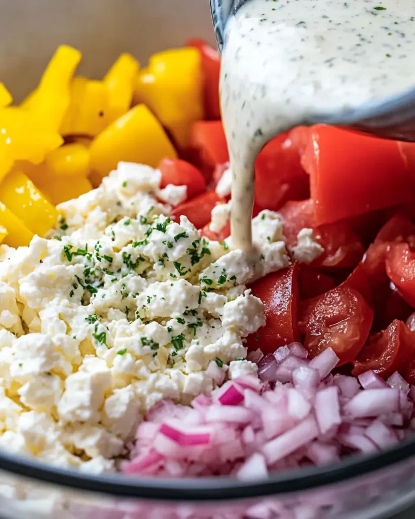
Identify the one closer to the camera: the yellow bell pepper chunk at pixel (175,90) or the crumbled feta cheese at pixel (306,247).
the crumbled feta cheese
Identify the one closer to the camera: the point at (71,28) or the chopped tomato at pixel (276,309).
the chopped tomato at pixel (276,309)
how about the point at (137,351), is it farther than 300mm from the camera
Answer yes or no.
no
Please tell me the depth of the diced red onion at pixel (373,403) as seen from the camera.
~234mm
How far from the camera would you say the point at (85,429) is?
~229mm
